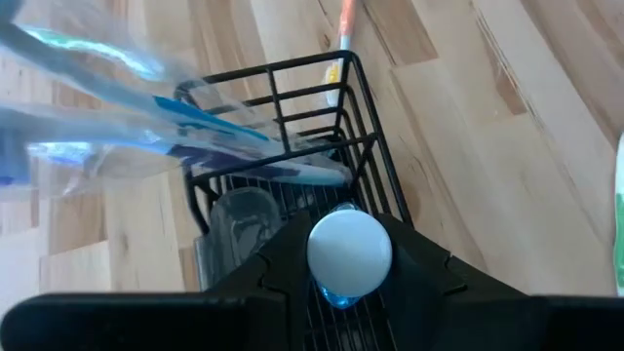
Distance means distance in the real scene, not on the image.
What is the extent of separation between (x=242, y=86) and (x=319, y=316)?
0.171 meters

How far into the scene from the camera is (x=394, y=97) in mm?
238

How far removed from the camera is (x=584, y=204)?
21.1cm

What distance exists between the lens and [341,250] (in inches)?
3.19

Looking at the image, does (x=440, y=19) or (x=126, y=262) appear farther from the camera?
(x=440, y=19)

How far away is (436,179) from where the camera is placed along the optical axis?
0.217m

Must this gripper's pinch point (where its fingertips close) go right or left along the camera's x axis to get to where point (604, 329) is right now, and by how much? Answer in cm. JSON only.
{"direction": "right", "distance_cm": 2.2}

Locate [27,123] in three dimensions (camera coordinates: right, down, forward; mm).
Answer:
(-64, -12, 70)

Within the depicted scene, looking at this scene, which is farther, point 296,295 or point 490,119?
point 490,119

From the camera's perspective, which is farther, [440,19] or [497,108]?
[440,19]

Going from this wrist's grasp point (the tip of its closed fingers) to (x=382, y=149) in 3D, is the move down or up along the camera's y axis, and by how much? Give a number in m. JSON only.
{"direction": "up", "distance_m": 0.030}

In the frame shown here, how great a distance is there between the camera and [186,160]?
0.107 metres

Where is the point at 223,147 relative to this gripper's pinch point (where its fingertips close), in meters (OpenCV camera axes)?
(-0.042, -0.030, 0.003)

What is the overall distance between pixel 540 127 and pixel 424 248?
213 mm

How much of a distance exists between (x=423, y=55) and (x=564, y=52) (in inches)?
4.46

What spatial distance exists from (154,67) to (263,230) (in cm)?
19.1

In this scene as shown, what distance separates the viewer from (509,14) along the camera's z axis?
0.263 m

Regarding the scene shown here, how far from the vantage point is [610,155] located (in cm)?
22.2

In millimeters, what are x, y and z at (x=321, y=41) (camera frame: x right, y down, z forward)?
(6, -111, 254)

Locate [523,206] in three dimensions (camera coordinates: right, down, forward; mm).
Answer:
(141, 19, 211)

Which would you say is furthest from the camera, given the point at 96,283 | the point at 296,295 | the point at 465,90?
the point at 465,90

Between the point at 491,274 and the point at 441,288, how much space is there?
0.548 ft

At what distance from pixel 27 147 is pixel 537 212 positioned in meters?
0.257

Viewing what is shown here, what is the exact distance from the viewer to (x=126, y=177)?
8.58 inches

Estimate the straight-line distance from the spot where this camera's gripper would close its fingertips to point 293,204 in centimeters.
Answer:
8.3

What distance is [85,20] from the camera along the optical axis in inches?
10.29

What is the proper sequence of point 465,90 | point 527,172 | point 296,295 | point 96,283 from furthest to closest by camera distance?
point 465,90, point 527,172, point 96,283, point 296,295
